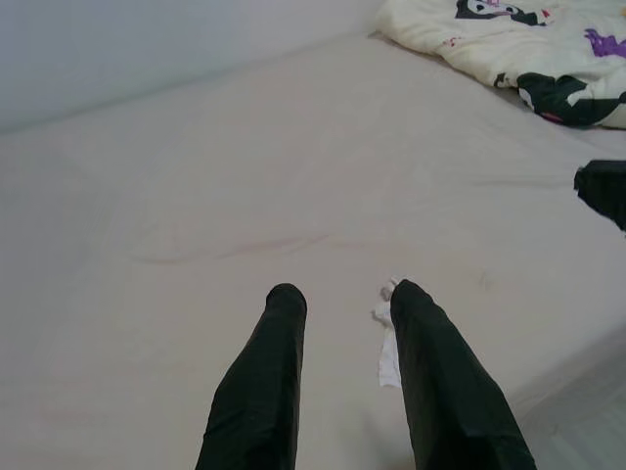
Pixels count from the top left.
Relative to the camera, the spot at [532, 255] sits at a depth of 46.2 centimetres.
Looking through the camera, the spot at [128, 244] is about 54.5 centimetres away.
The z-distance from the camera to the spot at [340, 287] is 45.5 centimetres.
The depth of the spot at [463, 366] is 7.1 centimetres.
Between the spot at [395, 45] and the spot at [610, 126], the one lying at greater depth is the spot at [395, 45].
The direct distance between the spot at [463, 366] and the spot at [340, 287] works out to 38.5 centimetres.
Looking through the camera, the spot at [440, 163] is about 60.5 centimetres away.
